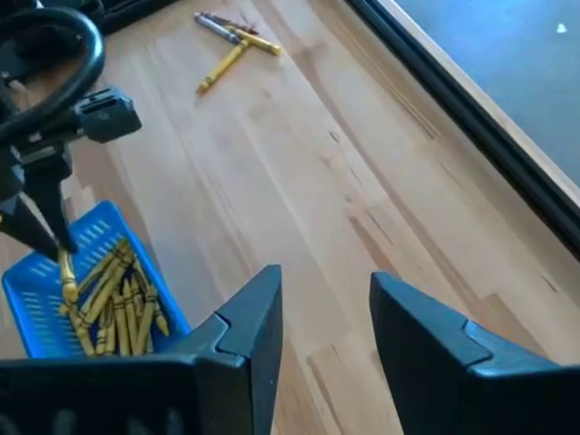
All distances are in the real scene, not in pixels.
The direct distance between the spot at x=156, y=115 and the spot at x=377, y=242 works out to 29.4 cm.
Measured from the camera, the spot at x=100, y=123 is 24.3 cm away.
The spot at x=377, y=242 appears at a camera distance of 34.8 cm.
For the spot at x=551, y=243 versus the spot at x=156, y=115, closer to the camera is the spot at x=551, y=243.
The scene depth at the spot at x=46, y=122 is 20.2 cm.
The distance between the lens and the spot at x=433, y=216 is 34.8 cm.
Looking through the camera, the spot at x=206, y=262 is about 37.2 cm away.
